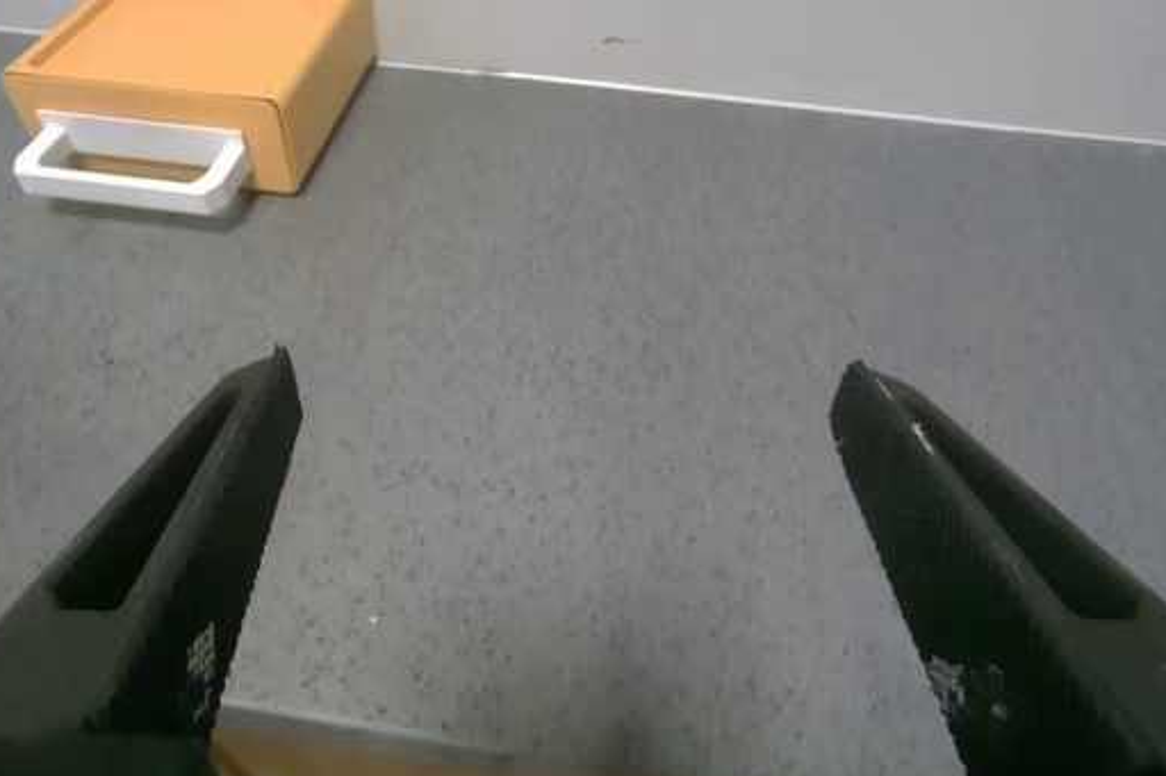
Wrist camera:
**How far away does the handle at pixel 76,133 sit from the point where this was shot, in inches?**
20.3 in.

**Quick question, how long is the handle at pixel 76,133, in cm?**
15.3 cm.

